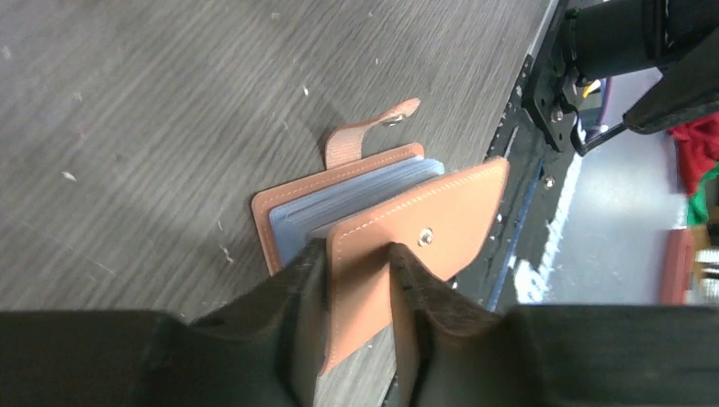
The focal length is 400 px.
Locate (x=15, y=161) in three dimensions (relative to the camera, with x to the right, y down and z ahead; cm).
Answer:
(-9.8, -1.2, 11.2)

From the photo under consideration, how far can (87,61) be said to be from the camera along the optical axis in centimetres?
12.3

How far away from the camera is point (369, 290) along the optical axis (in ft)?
0.492

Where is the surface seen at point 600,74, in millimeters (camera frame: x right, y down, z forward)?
(207, -110, 335)

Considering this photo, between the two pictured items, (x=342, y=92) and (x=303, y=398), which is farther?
(x=342, y=92)

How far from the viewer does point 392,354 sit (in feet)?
0.691

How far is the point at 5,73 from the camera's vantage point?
11.1 cm

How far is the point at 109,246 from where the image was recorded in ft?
0.417

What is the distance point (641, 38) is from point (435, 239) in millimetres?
262

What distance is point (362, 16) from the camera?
0.198m

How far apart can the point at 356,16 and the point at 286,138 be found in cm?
7.6

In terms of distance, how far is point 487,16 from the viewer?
275 mm

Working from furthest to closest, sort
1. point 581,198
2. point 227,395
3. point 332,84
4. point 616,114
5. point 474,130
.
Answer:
point 616,114
point 581,198
point 474,130
point 332,84
point 227,395

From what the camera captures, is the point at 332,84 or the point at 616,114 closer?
the point at 332,84

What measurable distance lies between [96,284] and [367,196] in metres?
0.105

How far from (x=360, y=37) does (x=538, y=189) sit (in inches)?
7.83

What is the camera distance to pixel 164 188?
13.8 centimetres

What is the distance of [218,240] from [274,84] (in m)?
0.068

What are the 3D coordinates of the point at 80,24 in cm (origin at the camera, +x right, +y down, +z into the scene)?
(-8.6, -5.6, 12.2)

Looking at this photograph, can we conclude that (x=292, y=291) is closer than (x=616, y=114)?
Yes

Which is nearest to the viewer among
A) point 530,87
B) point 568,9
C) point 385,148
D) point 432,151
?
point 385,148

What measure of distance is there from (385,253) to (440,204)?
0.032 metres

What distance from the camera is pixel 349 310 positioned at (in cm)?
14.5
